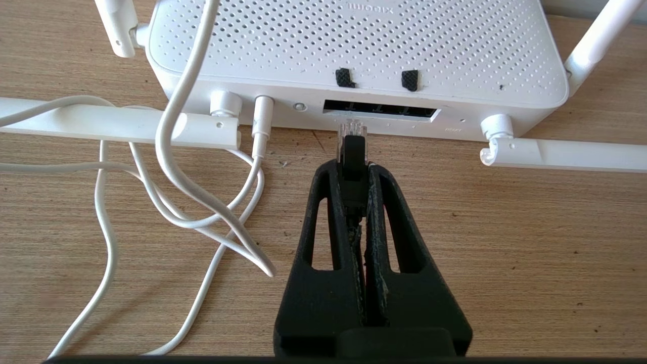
> Give the depth of pixel (143, 187) relative to the camera. I need it in centimeters. Tell me briefly.
Looks like 15.1 cm.
> Pixel (258, 344) is how far from the camera, in centimeters? Tell me briefly.
Pixel (258, 344) sits about 13.1 cm away.
> Is pixel (614, 233) out past 8 cm from the camera? Return a boolean.
True
> Work out how far pixel (84, 139) is from the camera's viewpoint. I need it in centimeters. Tell me briefly.
Approximately 15.6 cm.
> From the camera, how far is pixel (482, 220), in centimeters? Tell me briefly.
16.5 cm.
> What's the distance from my viewpoint to pixel (280, 83), in centimeters? Tell me briefly.
That's 14.1 cm.
> Estimate the distance between the camera and pixel (24, 275). I need it in centimeters. Tell me briefly.
Pixel (24, 275) sits about 13.1 cm away.
